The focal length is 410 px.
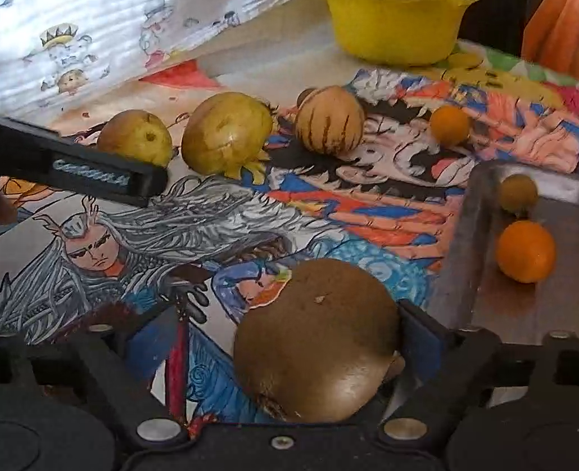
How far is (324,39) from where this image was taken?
0.579 m

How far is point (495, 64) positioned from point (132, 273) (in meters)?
0.557

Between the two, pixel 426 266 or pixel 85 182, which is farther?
pixel 426 266

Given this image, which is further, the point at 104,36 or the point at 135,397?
the point at 104,36

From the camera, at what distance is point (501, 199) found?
243 millimetres

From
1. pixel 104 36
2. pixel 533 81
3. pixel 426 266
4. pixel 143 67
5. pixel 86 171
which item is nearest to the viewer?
pixel 86 171

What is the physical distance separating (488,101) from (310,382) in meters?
0.363

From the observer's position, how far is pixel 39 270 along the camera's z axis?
0.662 feet

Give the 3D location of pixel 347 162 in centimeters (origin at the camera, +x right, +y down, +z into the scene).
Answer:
(4.3, -5.3, 30.5)

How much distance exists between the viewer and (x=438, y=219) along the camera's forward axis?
246 millimetres

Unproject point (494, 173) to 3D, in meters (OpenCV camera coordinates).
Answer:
(0.143, -0.041, 0.266)

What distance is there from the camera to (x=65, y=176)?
0.534 ft

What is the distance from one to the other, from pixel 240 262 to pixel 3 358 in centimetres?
14.3

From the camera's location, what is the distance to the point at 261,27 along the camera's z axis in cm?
50.1

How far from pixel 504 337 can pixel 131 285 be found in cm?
18.0

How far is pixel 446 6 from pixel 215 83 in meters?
0.289

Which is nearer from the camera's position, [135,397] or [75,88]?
[135,397]

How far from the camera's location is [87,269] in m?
0.207

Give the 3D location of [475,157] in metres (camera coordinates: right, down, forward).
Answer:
(0.149, -0.060, 0.309)

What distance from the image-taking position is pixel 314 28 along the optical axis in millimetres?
571

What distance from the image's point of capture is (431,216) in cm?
24.9

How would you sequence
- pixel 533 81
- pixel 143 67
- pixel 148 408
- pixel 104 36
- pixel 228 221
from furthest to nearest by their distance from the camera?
pixel 533 81, pixel 143 67, pixel 104 36, pixel 228 221, pixel 148 408

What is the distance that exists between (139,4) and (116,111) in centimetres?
11.1
